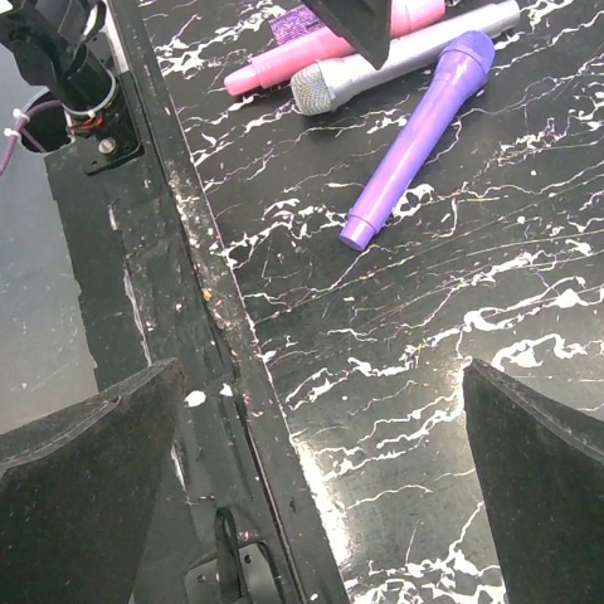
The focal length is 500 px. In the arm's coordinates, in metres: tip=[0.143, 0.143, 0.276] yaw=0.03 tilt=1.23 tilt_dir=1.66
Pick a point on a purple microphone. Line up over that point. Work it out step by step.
Purple microphone: pixel (466, 59)
Spot straight below the gripper: (380, 446)
Offset right in the picture ≈ 0.095 m
Offset up in the picture ≈ 0.330 m
Picture right, in the arm's axes = (cos(yaw), sin(yaw)) = (cos(0.03), sin(0.03)) = (1.000, 0.030)
Picture up, in the arm's axes = (-sin(yaw), cos(yaw)) = (-0.030, 1.000)
Move = offset right × picture right + offset up × picture up = 0.095 × (1.000, 0.030) + 0.330 × (-0.030, 1.000) = (0.085, 0.333) m
Target = tip + move = (0.143, 0.143) + (0.085, 0.333) = (0.228, 0.476) m
Distance to move = √(0.085² + 0.333²) = 0.344 m
Already lined up (within 0.02 m)? 0.344 ≥ 0.02, so no
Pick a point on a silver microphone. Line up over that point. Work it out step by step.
Silver microphone: pixel (326, 84)
Spot straight below the gripper: (380, 446)
Offset right in the picture ≈ -0.034 m
Offset up in the picture ≈ 0.326 m
Picture right, in the arm's axes = (cos(yaw), sin(yaw)) = (cos(0.03), sin(0.03)) = (1.000, 0.030)
Picture up, in the arm's axes = (-sin(yaw), cos(yaw)) = (-0.030, 1.000)
Move = offset right × picture right + offset up × picture up = -0.034 × (1.000, 0.030) + 0.326 × (-0.030, 1.000) = (-0.044, 0.325) m
Target = tip + move = (0.143, 0.143) + (-0.044, 0.325) = (0.099, 0.468) m
Distance to move = √((-0.044)² + 0.325²) = 0.328 m
Already lined up (within 0.02 m)? 0.328 ≥ 0.02, so no
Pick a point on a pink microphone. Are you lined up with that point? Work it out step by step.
Pink microphone: pixel (278, 63)
Spot straight below the gripper: (380, 446)
Offset right in the picture ≈ -0.087 m
Offset up in the picture ≈ 0.379 m
Picture right, in the arm's axes = (cos(yaw), sin(yaw)) = (cos(0.03), sin(0.03)) = (1.000, 0.030)
Picture up, in the arm's axes = (-sin(yaw), cos(yaw)) = (-0.030, 1.000)
Move = offset right × picture right + offset up × picture up = -0.087 × (1.000, 0.030) + 0.379 × (-0.030, 1.000) = (-0.098, 0.376) m
Target = tip + move = (0.143, 0.143) + (-0.098, 0.376) = (0.045, 0.519) m
Distance to move = √((-0.098)² + 0.376²) = 0.389 m
Lined up (within 0.02 m)? 0.389 ≥ 0.02, so no
